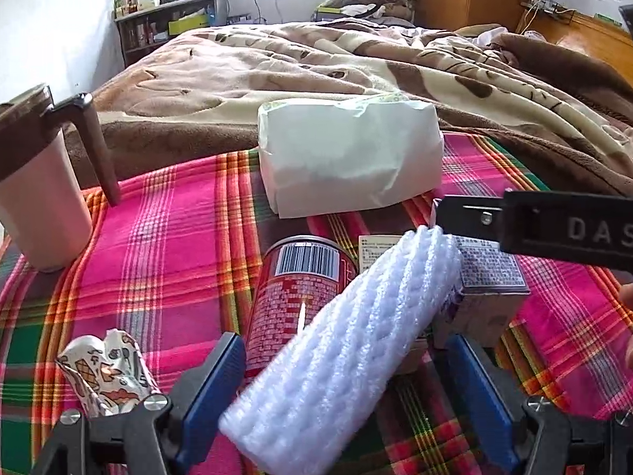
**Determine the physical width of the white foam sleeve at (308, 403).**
Maybe 2.9 cm.

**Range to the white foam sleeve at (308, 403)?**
7.7 cm, roughly.

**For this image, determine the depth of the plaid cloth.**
19.8 cm.

